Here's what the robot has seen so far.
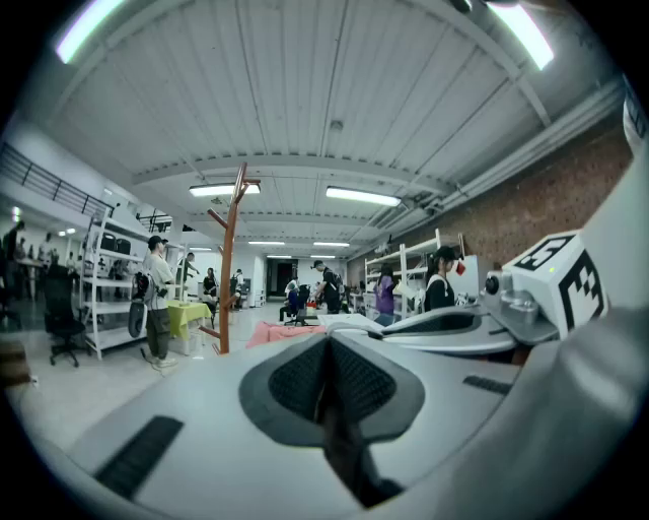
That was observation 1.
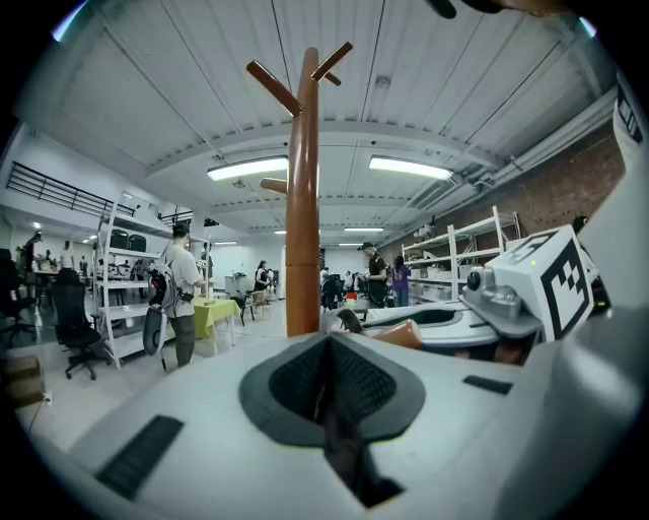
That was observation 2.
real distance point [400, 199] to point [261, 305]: 4.3 m
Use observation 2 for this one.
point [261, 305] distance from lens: 3.7 m
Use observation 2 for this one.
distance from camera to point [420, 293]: 3.1 m
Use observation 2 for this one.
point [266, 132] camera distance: 1.3 m
